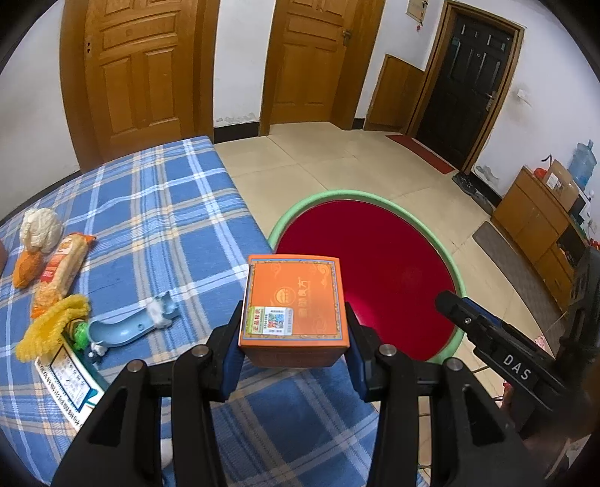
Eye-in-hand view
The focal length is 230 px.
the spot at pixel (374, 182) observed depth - 1.41 m
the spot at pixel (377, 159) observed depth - 1.66 m
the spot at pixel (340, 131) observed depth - 1.93 m
